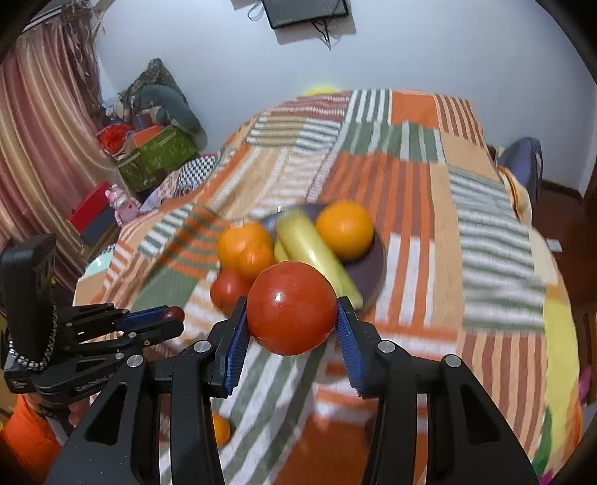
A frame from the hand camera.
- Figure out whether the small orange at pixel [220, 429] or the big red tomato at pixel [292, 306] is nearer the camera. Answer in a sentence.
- The big red tomato is nearer.
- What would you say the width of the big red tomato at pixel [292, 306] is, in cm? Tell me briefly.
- Approximately 4 cm.
